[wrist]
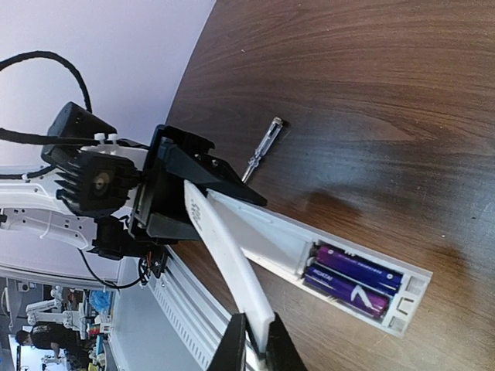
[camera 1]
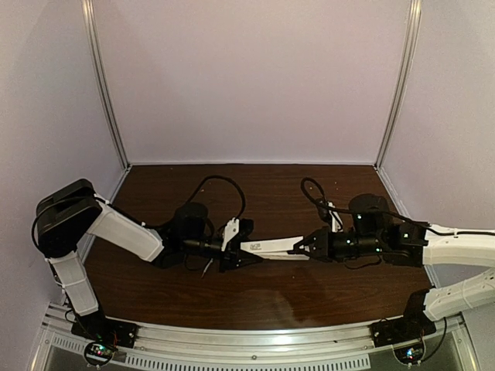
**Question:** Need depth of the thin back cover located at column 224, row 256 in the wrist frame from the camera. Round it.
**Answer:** 11 cm

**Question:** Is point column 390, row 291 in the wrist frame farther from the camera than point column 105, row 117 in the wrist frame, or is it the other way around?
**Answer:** Point column 105, row 117 in the wrist frame

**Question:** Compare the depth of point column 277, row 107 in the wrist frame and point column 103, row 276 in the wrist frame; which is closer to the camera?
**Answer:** Point column 277, row 107 in the wrist frame

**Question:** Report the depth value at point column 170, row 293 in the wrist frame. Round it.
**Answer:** 46 cm

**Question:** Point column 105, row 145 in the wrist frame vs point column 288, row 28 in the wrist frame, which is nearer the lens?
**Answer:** Point column 105, row 145 in the wrist frame

